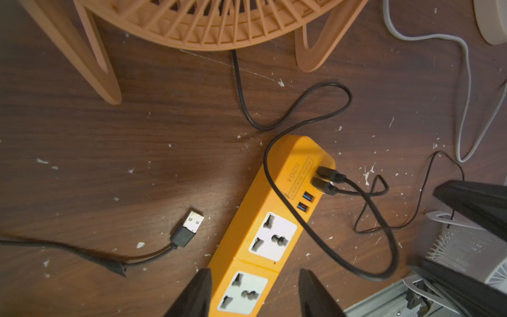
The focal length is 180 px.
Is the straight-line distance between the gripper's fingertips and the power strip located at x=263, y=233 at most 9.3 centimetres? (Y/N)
Y

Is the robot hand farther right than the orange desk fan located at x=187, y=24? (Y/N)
Y

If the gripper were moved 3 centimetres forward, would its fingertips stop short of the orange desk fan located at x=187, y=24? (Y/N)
Y

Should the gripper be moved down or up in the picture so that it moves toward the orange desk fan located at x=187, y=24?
up

